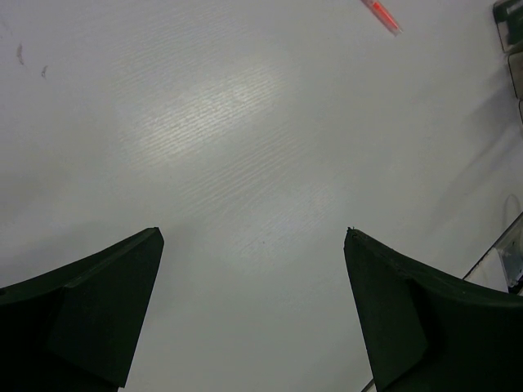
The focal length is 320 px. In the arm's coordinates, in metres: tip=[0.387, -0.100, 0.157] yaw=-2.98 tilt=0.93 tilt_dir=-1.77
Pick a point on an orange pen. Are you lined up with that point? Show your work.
Orange pen: pixel (387, 18)
Going straight down, the gripper lands at: (184, 215)
Gap right in the picture ≈ 0.239 m
Gap up in the picture ≈ 0.225 m
Picture right, in the arm's axes = (cos(yaw), sin(yaw)) = (cos(-2.98), sin(-2.98)) = (-0.987, -0.161)
Picture up, in the arm's axes = (-sin(yaw), cos(yaw)) = (0.161, -0.987)
Move = gap right × picture right + gap up × picture up = 0.239 × (-0.987, -0.161) + 0.225 × (0.161, -0.987) = (-0.200, -0.261) m
Target = tip + move = (0.387, -0.100) + (-0.200, -0.261) = (0.187, -0.361) m
Length of the move = √((-0.200)² + (-0.261)²) = 0.329 m
Lined up (within 0.02 m)? 0.329 ≥ 0.02, so no
